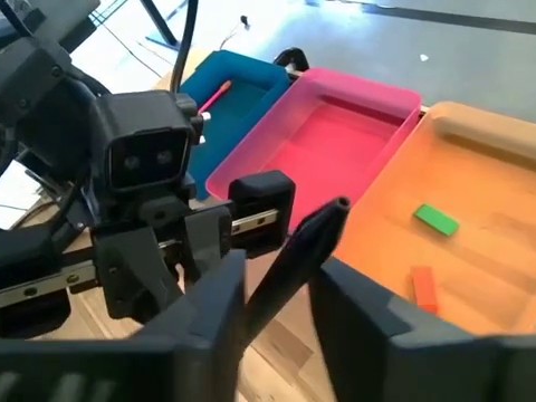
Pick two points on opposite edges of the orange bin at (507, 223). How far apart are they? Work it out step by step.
Actual span ≈ 20.6 cm
Opposite edges: (433, 286), (527, 123)
Span in pixels = √((527 - 433)² + (286 - 123)²) = 188 px
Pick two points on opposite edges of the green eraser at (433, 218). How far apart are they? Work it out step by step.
Actual span ≈ 4.6 cm
Opposite edges: (418, 209), (454, 230)
Span in pixels = √((454 - 418)² + (230 - 209)²) = 42 px
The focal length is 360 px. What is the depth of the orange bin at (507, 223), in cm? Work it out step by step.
Depth = focal length × actual span / span in pixels = 360 × 20.6 / 188 = 39.4 cm
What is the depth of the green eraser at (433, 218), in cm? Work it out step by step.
Depth = focal length × actual span / span in pixels = 360 × 4.6 / 42 = 39.4 cm
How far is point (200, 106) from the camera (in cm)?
71.3
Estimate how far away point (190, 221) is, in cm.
20.4
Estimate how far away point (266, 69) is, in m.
0.627
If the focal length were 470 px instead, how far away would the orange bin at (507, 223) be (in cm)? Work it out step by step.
Depth = focal length × actual span / span in pixels = 470 × 20.6 / 188 = 51.5 cm
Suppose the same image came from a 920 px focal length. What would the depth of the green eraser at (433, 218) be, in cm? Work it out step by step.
Depth = focal length × actual span / span in pixels = 920 × 4.6 / 42 = 100.8 cm
